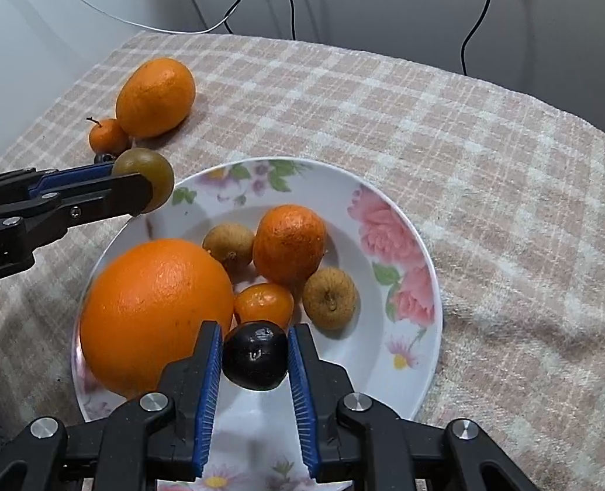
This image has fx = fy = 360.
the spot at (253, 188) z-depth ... 0.199 metres
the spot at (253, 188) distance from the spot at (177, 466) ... 0.159 metres
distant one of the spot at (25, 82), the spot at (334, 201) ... the spot at (25, 82)
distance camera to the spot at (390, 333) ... 0.147 metres
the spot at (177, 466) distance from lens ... 0.061 metres
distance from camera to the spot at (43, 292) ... 0.217 metres
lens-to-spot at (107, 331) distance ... 0.119 metres
